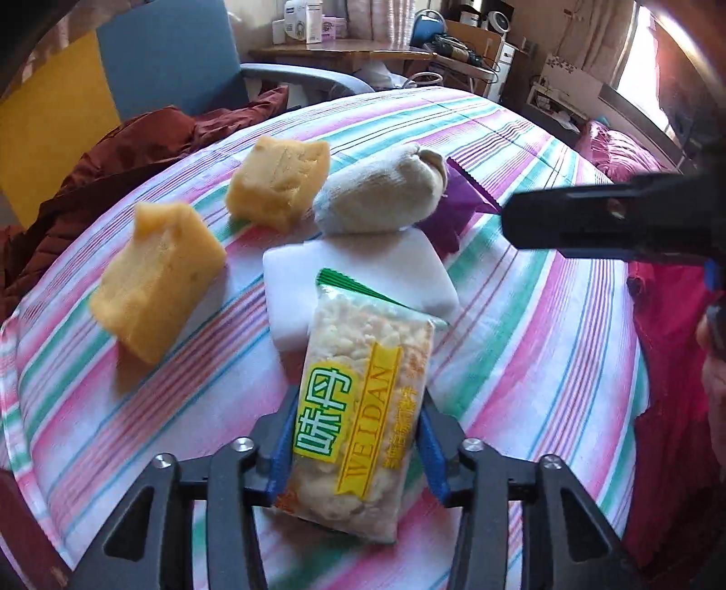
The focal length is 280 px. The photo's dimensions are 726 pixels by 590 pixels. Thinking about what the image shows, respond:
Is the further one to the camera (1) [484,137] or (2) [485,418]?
(1) [484,137]

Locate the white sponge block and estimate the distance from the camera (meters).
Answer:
(358,259), 0.145 meters

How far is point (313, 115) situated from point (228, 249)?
0.231 m

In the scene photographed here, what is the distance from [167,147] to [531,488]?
1.516 feet

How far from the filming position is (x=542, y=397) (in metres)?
0.128

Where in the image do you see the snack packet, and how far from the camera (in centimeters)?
[363,400], 9.5 centimeters

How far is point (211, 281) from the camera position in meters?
0.148

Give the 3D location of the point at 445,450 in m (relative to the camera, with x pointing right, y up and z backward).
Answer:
(0.027, -0.041, -0.075)

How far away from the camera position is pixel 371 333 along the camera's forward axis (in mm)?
105

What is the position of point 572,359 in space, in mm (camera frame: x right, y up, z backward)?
(140, -27, -140)

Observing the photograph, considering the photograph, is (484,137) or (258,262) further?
(484,137)

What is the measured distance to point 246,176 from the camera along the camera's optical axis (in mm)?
158

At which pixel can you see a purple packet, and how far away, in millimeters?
[458, 204], 159 millimeters

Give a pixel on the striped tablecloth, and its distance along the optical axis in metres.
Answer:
(521, 326), 0.151 metres

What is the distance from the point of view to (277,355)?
0.135m

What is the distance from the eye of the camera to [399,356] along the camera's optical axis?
10.3 cm

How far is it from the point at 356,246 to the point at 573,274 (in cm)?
18.2

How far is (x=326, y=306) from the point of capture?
10.9cm

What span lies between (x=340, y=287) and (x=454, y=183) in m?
0.113

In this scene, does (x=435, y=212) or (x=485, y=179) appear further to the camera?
(x=485, y=179)

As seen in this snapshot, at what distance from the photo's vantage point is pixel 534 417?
0.402ft
